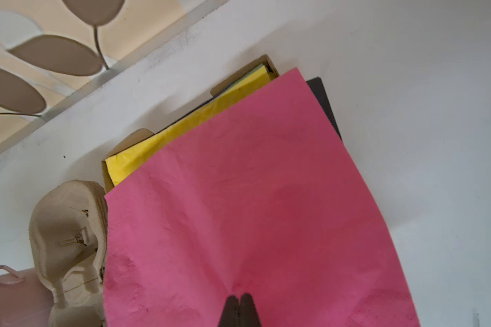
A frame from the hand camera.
Question: Relative to my fingertips, how far to the side is the yellow sheet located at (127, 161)? Report lengths in inches.
Answer: 4.7 inches left.

Question: Forward distance along the approach axis, fingertips to the yellow sheet? Report lengths in inches.
Answer: 6.7 inches.

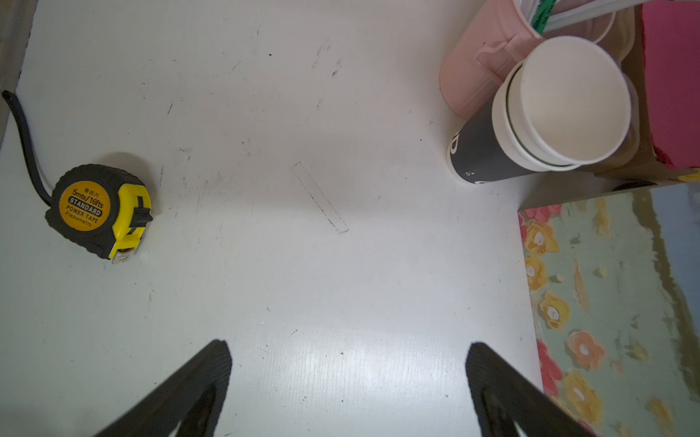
Question: Relative to my fingertips, how far to the side is the tape measure located at (98, 213)? Report lengths in inches.
Answer: 8.5 inches left.

Question: Forward distance along the approach axis, fingertips to the tape measure located at (98, 213)? Report lengths in inches.
Answer: 5.3 inches.

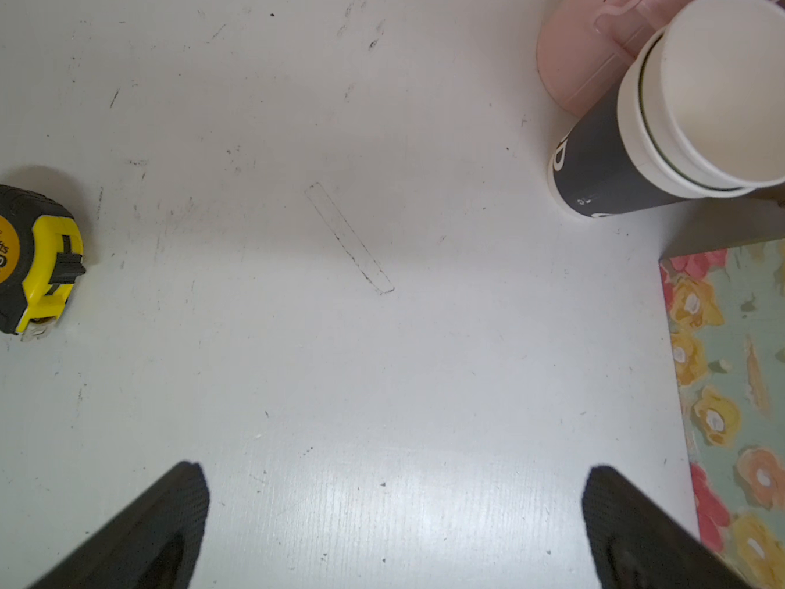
Question: Relative to my fingertips, how far to the side is the tape measure located at (0, 261)? Report lengths in inches.
Answer: 8.6 inches left.

Question: Forward distance along the approach axis, fingertips to the tape measure located at (0, 261)? Report lengths in inches.
Answer: 5.3 inches.

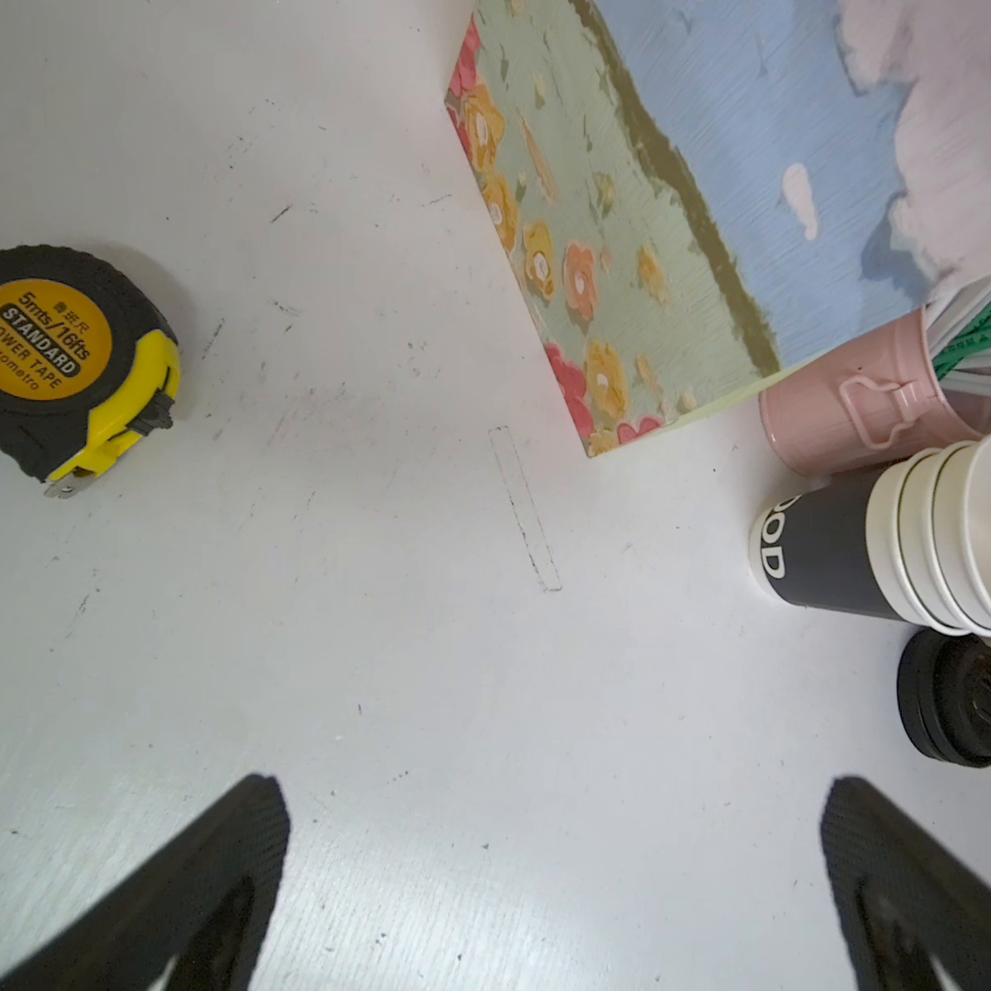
Question: Relative to my fingertips, how far to the side is the pink cup? Report lengths in inches.
Answer: 7.2 inches right.

Question: Forward distance along the approach axis, fingertips to the tape measure located at (44, 342)? Report lengths in inches.
Answer: 5.6 inches.

